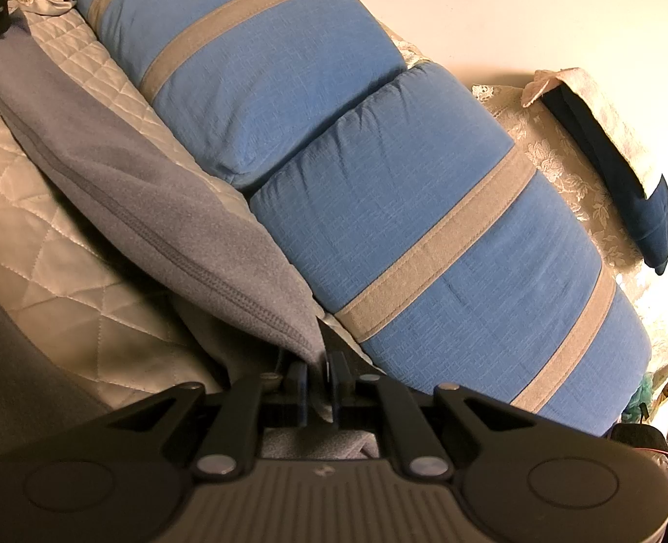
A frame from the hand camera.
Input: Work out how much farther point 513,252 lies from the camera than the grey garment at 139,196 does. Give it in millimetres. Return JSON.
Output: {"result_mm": 239}
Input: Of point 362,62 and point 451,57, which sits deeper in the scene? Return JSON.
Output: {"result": "point 451,57"}
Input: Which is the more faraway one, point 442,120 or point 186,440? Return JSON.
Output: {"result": "point 442,120"}
